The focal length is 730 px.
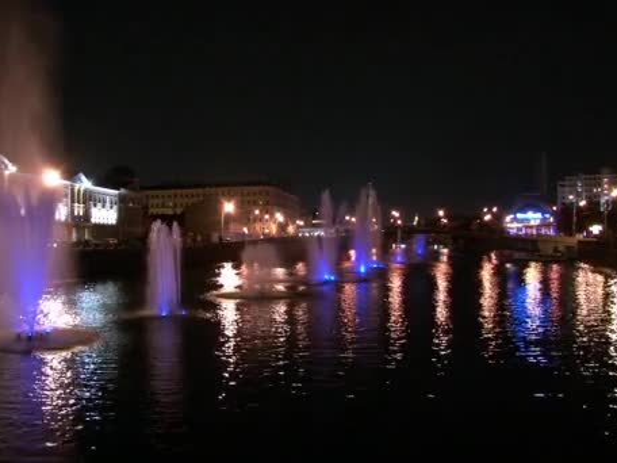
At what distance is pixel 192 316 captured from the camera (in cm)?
3487

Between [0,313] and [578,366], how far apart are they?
2648 centimetres

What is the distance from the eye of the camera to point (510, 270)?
8005cm

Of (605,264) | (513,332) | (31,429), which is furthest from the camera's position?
(605,264)

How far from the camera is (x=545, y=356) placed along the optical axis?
2472 cm

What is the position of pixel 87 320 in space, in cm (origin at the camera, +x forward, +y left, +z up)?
(3390, 1041, -417)

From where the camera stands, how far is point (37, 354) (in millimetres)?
23992

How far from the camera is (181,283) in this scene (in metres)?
59.4

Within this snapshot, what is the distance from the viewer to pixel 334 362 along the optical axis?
2333 centimetres

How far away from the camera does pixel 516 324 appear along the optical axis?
109 ft

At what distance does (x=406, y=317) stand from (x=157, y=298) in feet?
46.9

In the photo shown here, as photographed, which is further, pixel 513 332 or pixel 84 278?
pixel 84 278

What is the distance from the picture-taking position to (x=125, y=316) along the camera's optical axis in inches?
1386

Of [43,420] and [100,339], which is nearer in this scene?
[43,420]

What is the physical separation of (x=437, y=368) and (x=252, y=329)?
10.0m

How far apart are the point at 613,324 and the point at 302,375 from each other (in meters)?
18.3

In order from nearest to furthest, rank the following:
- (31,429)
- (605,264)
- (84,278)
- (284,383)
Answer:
(31,429)
(284,383)
(84,278)
(605,264)

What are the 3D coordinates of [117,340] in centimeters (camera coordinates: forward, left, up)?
(2728, 724, -412)

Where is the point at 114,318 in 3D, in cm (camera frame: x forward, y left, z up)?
(3413, 919, -413)

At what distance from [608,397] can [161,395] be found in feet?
37.9

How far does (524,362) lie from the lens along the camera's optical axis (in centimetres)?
2382

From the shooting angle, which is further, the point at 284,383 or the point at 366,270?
the point at 366,270

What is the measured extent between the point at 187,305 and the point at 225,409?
23.5 metres
